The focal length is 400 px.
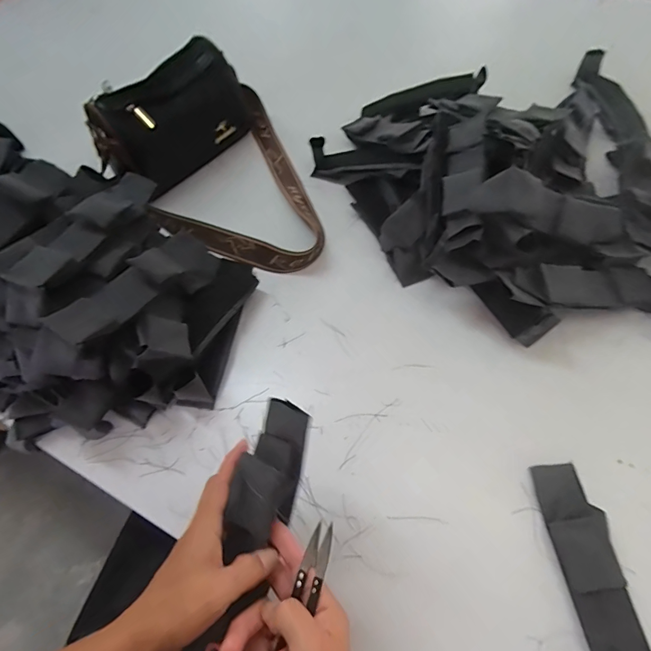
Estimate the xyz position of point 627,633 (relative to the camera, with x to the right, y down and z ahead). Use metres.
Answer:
(0.240, 0.245, 0.321)

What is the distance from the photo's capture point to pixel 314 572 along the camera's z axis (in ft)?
0.93

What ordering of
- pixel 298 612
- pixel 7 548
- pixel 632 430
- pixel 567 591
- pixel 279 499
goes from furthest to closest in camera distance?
1. pixel 7 548
2. pixel 632 430
3. pixel 567 591
4. pixel 279 499
5. pixel 298 612

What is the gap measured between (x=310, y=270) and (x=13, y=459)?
1465 millimetres

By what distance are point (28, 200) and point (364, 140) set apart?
46.7 cm

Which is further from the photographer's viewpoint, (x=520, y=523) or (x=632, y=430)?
(x=632, y=430)

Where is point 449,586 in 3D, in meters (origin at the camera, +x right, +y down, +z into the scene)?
(0.111, 0.234, 0.363)

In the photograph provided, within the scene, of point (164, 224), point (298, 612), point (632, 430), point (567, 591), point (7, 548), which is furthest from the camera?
point (7, 548)

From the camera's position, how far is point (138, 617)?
259 millimetres

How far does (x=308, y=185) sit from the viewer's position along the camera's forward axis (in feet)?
2.15

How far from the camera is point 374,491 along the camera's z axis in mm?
402

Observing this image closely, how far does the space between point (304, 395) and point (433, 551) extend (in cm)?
19.9

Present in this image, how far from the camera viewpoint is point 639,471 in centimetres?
39.2

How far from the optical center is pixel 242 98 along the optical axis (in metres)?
0.69

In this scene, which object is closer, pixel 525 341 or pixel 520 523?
pixel 520 523

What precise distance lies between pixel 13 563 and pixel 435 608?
141.8 cm

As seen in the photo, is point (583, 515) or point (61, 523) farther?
point (61, 523)

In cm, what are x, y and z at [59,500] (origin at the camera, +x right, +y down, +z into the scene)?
(-86.3, 56.8, 131.1)

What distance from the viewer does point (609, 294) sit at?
17.60 inches

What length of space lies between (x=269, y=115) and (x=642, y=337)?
0.66 m

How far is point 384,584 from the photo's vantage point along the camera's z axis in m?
0.37

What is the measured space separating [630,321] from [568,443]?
0.583 feet

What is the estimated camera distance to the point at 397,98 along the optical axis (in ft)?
2.27
